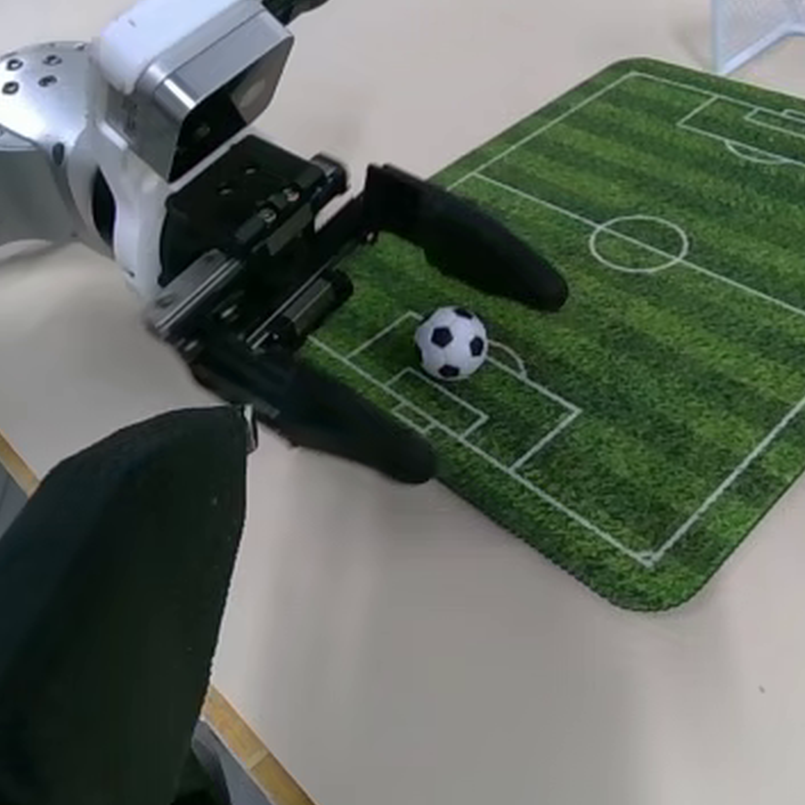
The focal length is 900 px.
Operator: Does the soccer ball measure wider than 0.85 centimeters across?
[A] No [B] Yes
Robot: B
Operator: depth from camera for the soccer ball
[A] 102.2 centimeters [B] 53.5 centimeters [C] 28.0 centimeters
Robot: C
